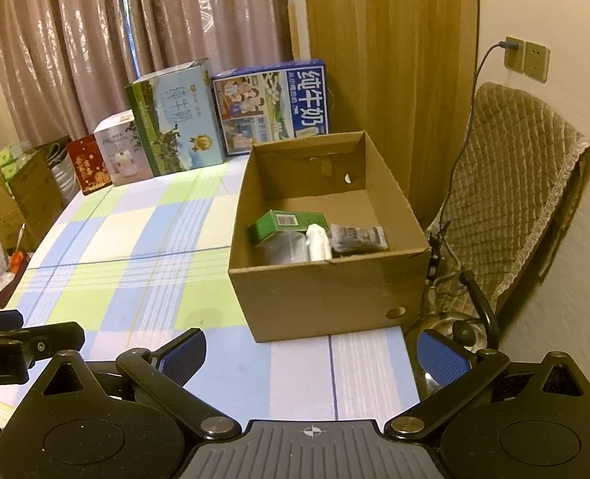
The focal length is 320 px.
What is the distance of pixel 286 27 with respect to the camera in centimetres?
137.5

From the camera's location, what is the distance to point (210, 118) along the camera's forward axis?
2.464 feet

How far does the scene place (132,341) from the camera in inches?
17.04

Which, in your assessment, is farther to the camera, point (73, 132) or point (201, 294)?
point (73, 132)

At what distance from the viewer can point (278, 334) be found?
399 millimetres

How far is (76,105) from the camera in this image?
56.94 inches

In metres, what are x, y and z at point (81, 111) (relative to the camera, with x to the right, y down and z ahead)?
(-1.247, -0.756, 1.484)

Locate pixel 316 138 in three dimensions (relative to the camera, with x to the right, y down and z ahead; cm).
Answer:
(3.8, -18.6, 57.9)

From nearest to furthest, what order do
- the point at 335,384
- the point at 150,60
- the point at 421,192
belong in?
the point at 335,384, the point at 421,192, the point at 150,60

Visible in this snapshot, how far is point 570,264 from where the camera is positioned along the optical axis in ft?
1.77

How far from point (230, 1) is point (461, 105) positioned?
1216mm

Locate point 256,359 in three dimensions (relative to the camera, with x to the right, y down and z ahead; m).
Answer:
(-0.050, 0.152, 0.393)

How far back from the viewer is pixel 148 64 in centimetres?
139.8

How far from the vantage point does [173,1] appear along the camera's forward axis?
1.22 metres

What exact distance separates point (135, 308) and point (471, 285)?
0.55 metres

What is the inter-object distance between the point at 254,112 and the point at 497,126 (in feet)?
2.06

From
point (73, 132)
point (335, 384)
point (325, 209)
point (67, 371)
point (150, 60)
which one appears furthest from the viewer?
point (73, 132)

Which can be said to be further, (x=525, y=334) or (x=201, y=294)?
(x=525, y=334)

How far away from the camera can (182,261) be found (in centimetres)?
56.2

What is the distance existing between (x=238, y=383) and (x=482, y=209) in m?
0.76

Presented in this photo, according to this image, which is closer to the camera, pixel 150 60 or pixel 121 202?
pixel 121 202

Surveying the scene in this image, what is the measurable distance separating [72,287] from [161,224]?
9.45 inches

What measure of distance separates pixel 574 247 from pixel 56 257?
1.19m
